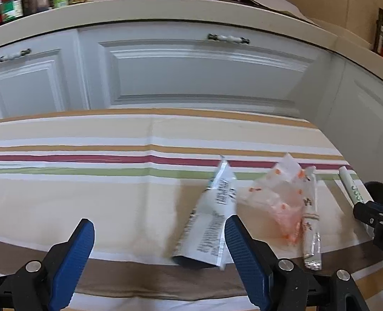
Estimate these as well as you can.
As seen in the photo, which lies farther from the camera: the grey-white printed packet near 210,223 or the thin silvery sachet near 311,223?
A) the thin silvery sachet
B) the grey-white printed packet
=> A) the thin silvery sachet
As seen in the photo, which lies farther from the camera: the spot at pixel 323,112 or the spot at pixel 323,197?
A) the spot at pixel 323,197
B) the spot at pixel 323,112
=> B) the spot at pixel 323,112
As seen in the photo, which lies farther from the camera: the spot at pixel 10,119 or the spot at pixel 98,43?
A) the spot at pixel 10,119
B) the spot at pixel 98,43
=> B) the spot at pixel 98,43
